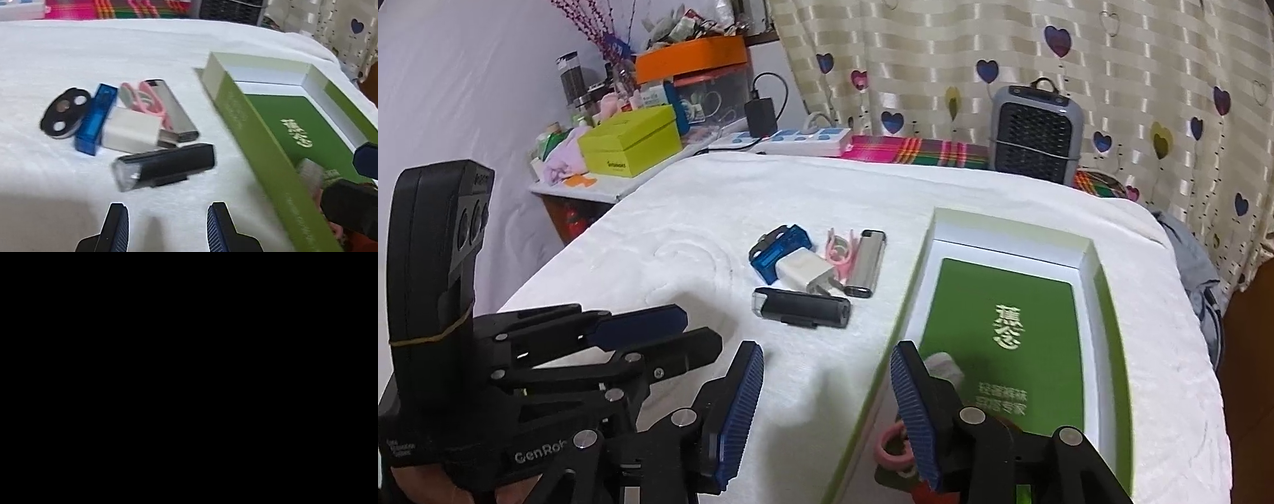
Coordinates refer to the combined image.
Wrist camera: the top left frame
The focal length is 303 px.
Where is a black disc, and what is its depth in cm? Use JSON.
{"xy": [64, 118], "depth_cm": 22.1}
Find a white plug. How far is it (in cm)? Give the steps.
Location: (129, 129)
Endpoints: (104, 124), (159, 139)
Apparent span = √((159 - 104)² + (139 - 124)²) = 57 px
Actual span ≈ 4.0 cm
Distance = focal length · actual span / apparent span = 303 · 4.0 / 57 = 21.3 cm
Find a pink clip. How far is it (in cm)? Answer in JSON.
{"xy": [142, 100], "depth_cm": 25.3}
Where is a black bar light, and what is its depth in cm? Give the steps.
Location: (165, 165)
Endpoints: (114, 176), (215, 157)
Apparent span = √((215 - 114)² + (176 - 157)²) = 103 px
Actual span ≈ 6.9 cm
Distance = focal length · actual span / apparent span = 303 · 6.9 / 103 = 20.3 cm
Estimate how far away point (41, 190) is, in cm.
18.4
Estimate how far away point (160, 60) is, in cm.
32.7
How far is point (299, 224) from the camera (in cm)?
17.9
